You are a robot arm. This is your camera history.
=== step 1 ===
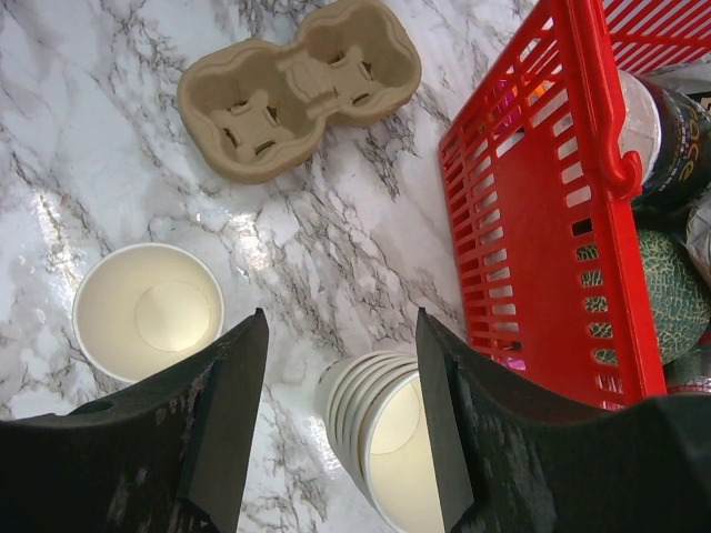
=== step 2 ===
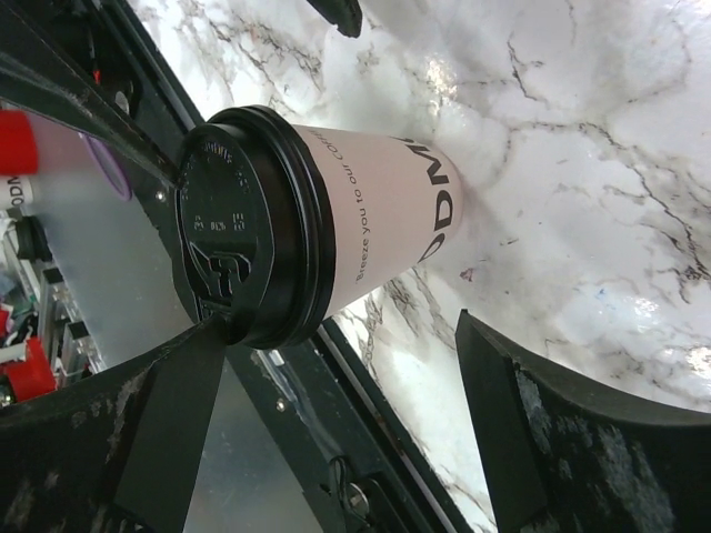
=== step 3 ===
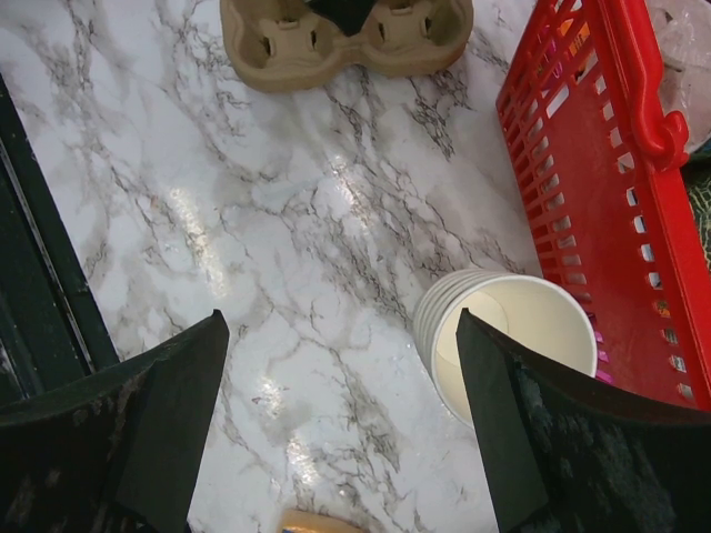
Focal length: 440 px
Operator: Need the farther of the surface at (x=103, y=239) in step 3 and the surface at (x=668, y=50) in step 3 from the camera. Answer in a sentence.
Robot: Between the surface at (x=103, y=239) in step 3 and the surface at (x=668, y=50) in step 3, the more distant from the lens is the surface at (x=103, y=239) in step 3.
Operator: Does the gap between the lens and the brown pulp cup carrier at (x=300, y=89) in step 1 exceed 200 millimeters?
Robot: Yep
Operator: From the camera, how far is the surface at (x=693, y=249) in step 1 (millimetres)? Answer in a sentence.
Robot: Seen from the camera, the surface at (x=693, y=249) in step 1 lies at a depth of 308 millimeters.
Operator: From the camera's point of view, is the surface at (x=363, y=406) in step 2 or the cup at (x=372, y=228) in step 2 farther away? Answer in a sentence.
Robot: Between the cup at (x=372, y=228) in step 2 and the surface at (x=363, y=406) in step 2, the object deeper in the scene is the surface at (x=363, y=406) in step 2.
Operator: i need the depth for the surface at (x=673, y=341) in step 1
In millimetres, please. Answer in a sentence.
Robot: The surface at (x=673, y=341) in step 1 sits 323 millimeters from the camera.
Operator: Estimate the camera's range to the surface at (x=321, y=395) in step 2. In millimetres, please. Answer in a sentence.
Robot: The distance between the camera and the surface at (x=321, y=395) in step 2 comes out to 343 millimeters.
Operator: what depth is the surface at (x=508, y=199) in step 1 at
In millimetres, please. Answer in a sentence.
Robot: Along the camera's viewing axis, the surface at (x=508, y=199) in step 1 is 336 millimeters out.
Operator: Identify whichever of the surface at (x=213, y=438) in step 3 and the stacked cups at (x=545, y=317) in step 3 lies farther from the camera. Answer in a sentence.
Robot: Between the surface at (x=213, y=438) in step 3 and the stacked cups at (x=545, y=317) in step 3, the more distant from the lens is the surface at (x=213, y=438) in step 3.
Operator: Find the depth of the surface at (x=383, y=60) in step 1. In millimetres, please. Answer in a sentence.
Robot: The scene depth at the surface at (x=383, y=60) in step 1 is 414 millimeters.
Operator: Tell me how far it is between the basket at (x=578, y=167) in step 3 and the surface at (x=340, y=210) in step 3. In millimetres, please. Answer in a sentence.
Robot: Between the basket at (x=578, y=167) in step 3 and the surface at (x=340, y=210) in step 3, the distance is 219 millimeters.
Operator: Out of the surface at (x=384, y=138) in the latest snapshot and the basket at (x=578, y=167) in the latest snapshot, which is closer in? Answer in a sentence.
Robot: Of the surface at (x=384, y=138) in the latest snapshot and the basket at (x=578, y=167) in the latest snapshot, the shallower in depth is the basket at (x=578, y=167) in the latest snapshot.
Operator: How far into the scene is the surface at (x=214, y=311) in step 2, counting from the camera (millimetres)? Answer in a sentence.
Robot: In camera coordinates, the surface at (x=214, y=311) in step 2 has a depth of 157 millimeters.
